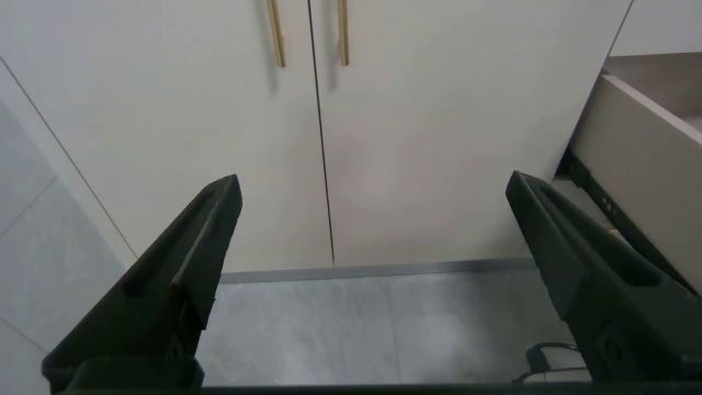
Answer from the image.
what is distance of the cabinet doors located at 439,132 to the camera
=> 550 mm
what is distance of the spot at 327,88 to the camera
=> 493 mm
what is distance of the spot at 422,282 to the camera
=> 860 mm
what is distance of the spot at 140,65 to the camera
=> 450 mm
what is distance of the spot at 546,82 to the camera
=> 504 mm
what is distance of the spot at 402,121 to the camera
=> 535 mm
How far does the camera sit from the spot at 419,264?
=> 857 mm
